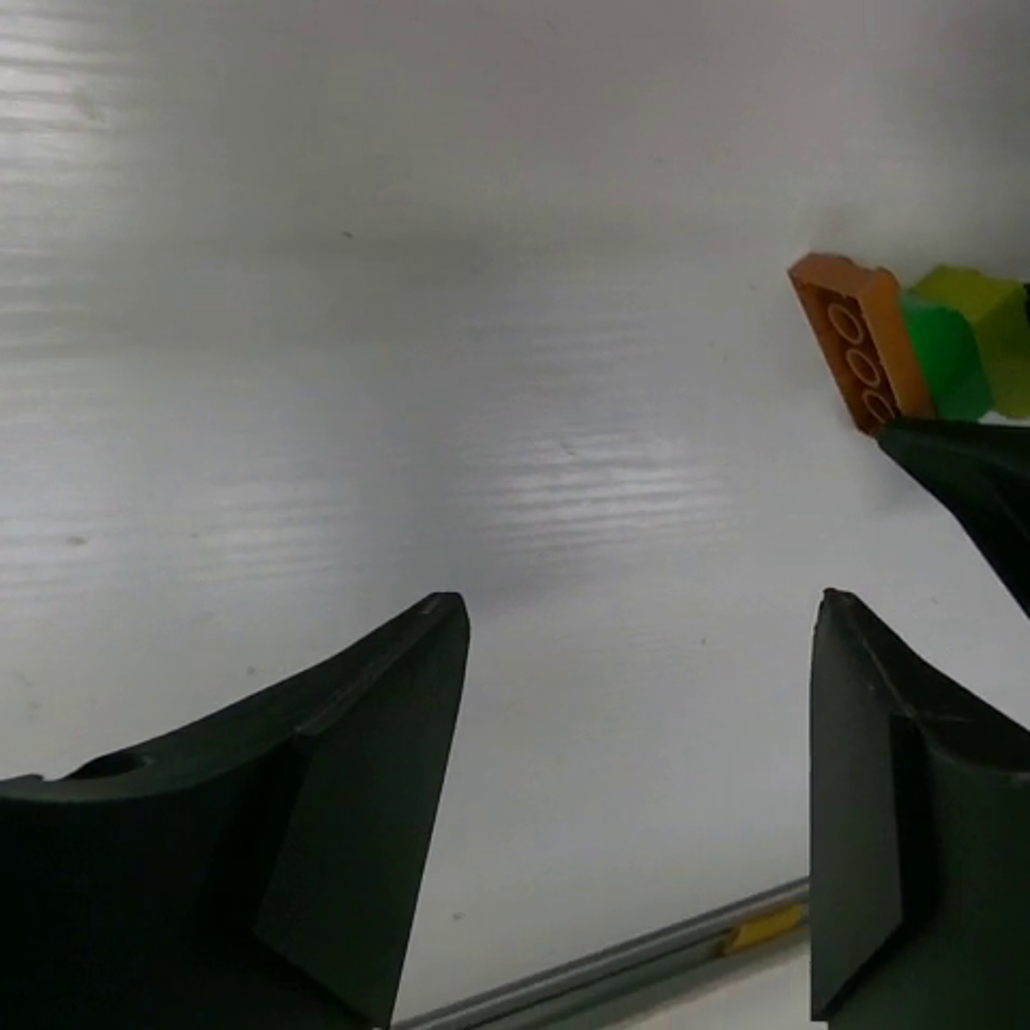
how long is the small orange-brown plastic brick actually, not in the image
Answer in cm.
4.8
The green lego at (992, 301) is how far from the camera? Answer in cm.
23.6
